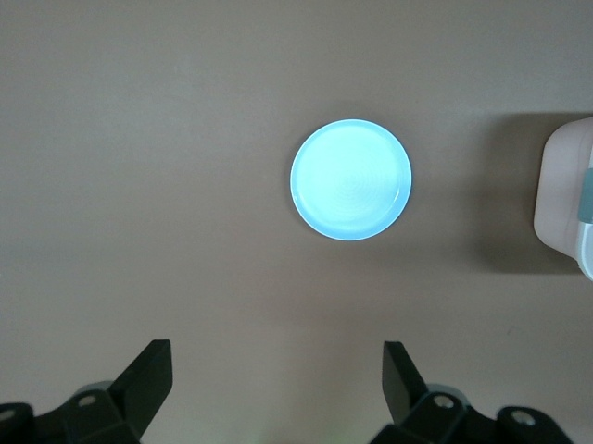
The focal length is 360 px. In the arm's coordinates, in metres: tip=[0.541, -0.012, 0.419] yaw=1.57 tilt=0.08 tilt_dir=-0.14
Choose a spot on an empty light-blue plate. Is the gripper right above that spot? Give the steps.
Empty light-blue plate: pixel (351, 179)
Spot straight below the gripper: (296, 221)
Offset right in the image ≈ 0.089 m
Offset up in the image ≈ 0.066 m
Image right, in the arm's axes = (cos(yaw), sin(yaw)) = (cos(1.57), sin(1.57)) = (0.001, 1.000)
Image up, in the arm's axes = (-sin(yaw), cos(yaw)) = (-1.000, 0.001)
Move = offset right × image right + offset up × image up = 0.089 × (0.001, 1.000) + 0.066 × (-1.000, 0.001) = (-0.066, 0.089) m
New position = tip + move = (0.541, -0.012) + (-0.066, 0.089) = (0.475, 0.077) m
Length of the move = √((-0.066)² + 0.089²) = 0.111 m
Lined up (within 0.02 m)? 0.111 ≥ 0.02, so no
